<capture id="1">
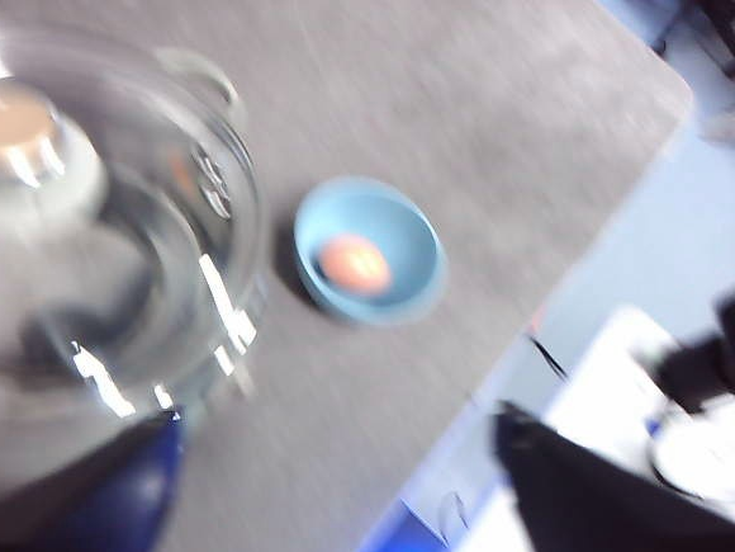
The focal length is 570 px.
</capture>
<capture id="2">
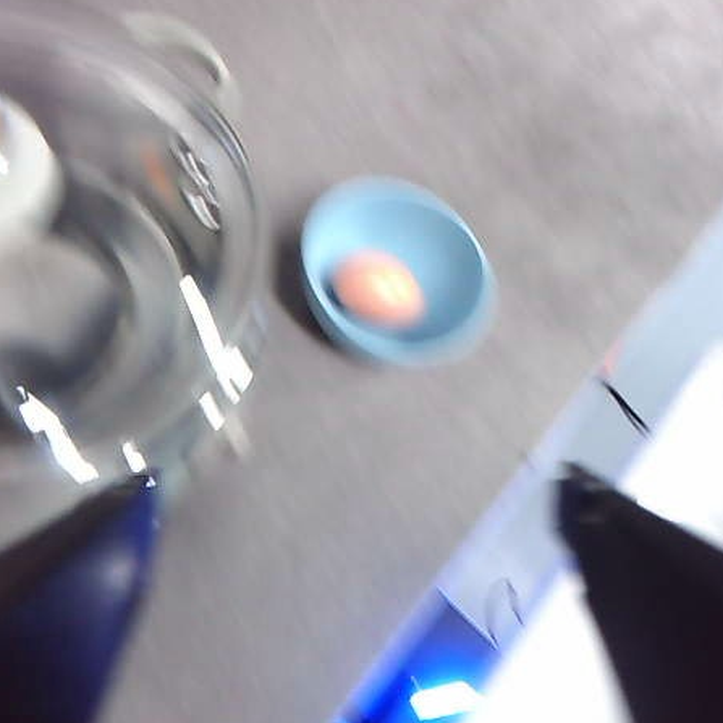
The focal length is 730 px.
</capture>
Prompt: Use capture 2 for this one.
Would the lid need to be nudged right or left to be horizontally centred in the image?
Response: right

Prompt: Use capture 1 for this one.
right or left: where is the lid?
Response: left

